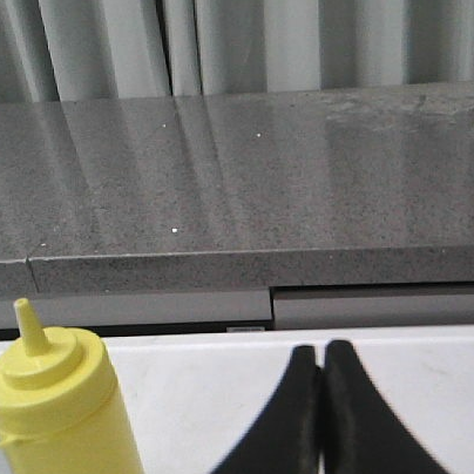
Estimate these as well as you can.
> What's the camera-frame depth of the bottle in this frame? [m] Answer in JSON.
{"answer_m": 0.277}
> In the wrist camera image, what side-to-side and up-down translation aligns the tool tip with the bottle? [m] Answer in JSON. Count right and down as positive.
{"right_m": -0.132, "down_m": 0.100}
